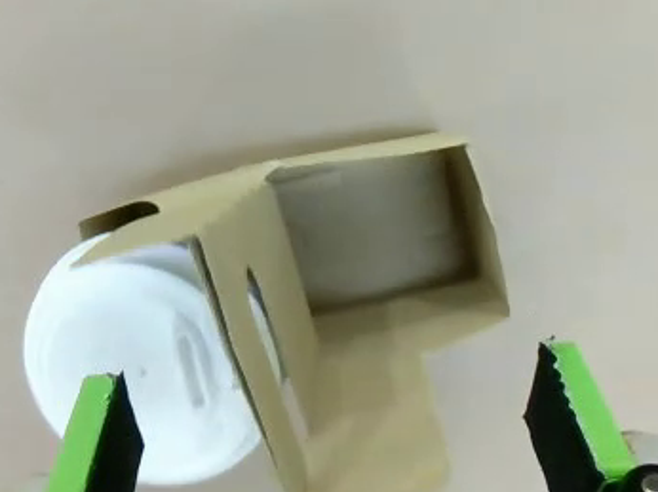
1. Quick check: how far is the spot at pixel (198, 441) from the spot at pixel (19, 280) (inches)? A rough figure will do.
9
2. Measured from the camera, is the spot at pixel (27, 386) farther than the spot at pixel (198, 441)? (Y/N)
Y
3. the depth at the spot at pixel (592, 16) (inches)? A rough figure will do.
14
